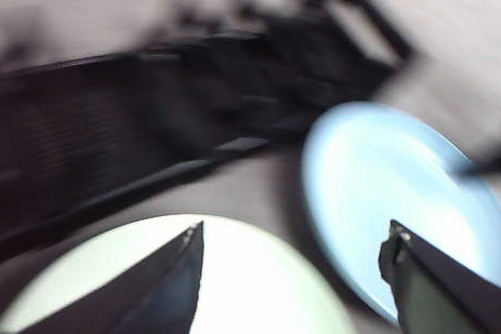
### tool tip to the green plate at (267,312), in tool frame
left by 1.8 cm; down by 14.3 cm; forward by 14.2 cm

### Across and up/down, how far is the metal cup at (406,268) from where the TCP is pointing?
not visible

